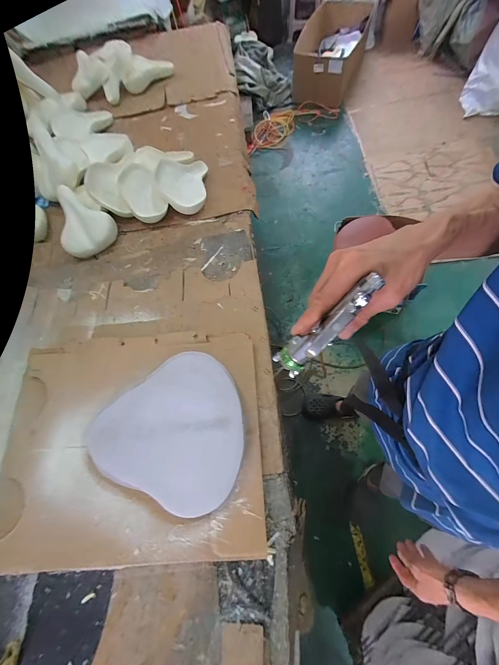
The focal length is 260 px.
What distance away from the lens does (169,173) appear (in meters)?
0.908

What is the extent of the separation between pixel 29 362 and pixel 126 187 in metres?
0.658

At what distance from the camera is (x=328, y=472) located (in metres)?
1.279

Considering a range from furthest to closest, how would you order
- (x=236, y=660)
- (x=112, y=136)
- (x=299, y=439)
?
(x=299, y=439), (x=112, y=136), (x=236, y=660)

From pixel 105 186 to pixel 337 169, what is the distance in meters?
1.713

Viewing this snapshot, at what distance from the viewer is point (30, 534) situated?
22.67 inches

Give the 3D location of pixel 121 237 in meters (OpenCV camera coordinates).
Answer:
(-0.482, -0.359, 0.989)

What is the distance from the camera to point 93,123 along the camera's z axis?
1212 mm

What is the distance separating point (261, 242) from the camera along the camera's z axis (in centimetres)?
180.7

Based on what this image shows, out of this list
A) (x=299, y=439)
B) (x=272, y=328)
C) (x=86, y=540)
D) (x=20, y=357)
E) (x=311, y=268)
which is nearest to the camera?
(x=86, y=540)

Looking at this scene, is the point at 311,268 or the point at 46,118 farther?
the point at 311,268

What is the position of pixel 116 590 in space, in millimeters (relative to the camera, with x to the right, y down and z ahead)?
(-277, 537, 546)

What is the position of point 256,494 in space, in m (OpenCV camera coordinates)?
(0.017, 0.367, 0.592)

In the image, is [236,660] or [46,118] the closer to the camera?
[236,660]

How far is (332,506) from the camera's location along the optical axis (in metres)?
1.215

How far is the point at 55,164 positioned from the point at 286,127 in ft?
6.363

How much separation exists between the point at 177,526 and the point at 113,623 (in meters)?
0.198

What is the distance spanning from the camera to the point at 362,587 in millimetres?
1036

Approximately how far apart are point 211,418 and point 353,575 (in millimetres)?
1034

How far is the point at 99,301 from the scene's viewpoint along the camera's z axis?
2.721 feet

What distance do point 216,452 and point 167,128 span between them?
145.5 centimetres

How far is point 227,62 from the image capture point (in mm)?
1377

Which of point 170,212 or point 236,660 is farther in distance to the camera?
point 170,212
